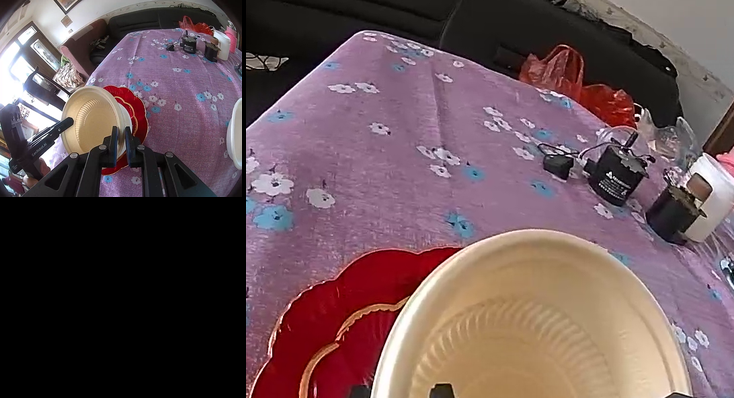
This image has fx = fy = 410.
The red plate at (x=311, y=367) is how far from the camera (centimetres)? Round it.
15 cm.
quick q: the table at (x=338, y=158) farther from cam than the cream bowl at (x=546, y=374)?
Yes.
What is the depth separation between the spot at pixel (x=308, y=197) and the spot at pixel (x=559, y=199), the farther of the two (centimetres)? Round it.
18 cm.
